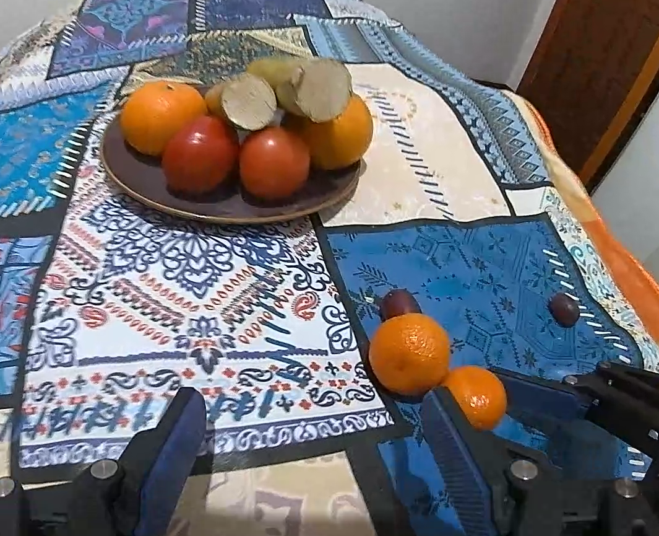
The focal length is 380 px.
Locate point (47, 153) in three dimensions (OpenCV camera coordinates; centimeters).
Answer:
(-22.4, -9.6, 23.4)

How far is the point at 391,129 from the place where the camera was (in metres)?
0.329

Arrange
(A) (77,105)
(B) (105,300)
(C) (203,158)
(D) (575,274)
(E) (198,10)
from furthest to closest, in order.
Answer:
1. (E) (198,10)
2. (A) (77,105)
3. (D) (575,274)
4. (C) (203,158)
5. (B) (105,300)

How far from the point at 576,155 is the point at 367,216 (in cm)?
194.2

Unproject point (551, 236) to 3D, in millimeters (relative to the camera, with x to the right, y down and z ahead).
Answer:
(190, -30, 287)

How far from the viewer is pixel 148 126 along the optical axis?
21.9 centimetres

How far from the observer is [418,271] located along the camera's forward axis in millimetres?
232

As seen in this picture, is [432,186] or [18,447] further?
[432,186]

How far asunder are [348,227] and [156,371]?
5.95 inches

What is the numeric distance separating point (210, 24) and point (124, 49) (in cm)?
12.8

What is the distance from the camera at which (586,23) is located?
131.5 cm

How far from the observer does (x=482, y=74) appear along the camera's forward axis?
1916 mm

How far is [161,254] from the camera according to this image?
192 millimetres

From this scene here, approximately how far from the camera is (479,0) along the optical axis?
1465 mm

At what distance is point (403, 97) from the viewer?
353 millimetres

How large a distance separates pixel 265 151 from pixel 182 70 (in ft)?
0.876

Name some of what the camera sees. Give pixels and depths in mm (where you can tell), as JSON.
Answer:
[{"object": "wooden door", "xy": [619, 19]}, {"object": "brown plate", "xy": [163, 194], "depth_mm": 218}, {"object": "patchwork quilt", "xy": [204, 292], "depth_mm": 182}]

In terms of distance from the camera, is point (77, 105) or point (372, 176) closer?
point (372, 176)
